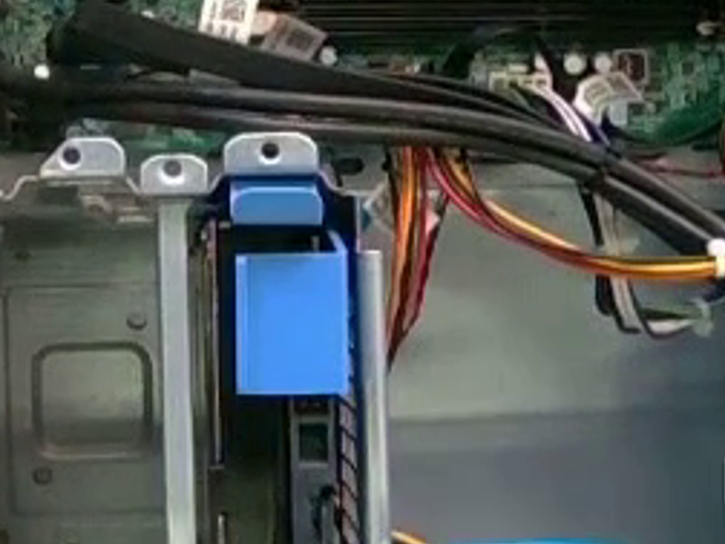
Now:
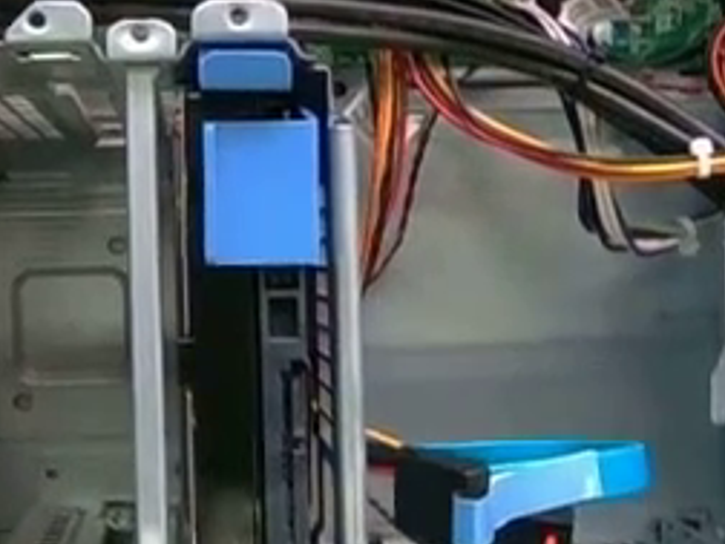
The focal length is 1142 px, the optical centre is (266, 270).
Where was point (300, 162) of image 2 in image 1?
[329, 293]
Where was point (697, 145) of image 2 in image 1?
[714, 245]
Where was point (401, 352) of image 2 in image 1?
[417, 423]
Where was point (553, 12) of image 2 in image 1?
[569, 96]
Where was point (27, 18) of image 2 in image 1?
[62, 154]
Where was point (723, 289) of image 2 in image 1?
out of view
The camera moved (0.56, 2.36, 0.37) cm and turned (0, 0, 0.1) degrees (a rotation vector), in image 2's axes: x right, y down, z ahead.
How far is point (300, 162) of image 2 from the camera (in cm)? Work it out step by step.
Match in image 1: (329, 293)
Lens distortion: small
Without the rotation = (329, 293) rotated by (0, 0, -0.1) degrees = (329, 293)
Parallax in y = 293 - 162 = 131 px
Pixels from centre = 293 - 270 = 23 px
Depth = (focal length * move down - pixels from centre * move ahead) / parallax = (1142 * 2.36 - 23 * 0.37) / 131 = (2695.12 - 8.51) / 131 = 2686.61 / 131 = 20.5 cm
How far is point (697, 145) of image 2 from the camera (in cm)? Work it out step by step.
Match in image 1: (714, 245)
Lens distortion: small
Without the rotation = (714, 245) rotated by (0, 0, -0.1) degrees = (714, 244)
Parallax in y = 244 - 145 = 99 px
Pixels from centre = 244 - 270 = -26 px
Depth = (focal length * move down - pixels from centre * move ahead) / parallax = (1142 * 2.36 - (-26) * 0.37) / 99 = (2695.12 - (-9.62)) / 99 = 2704.74 / 99 = 27.3 cm
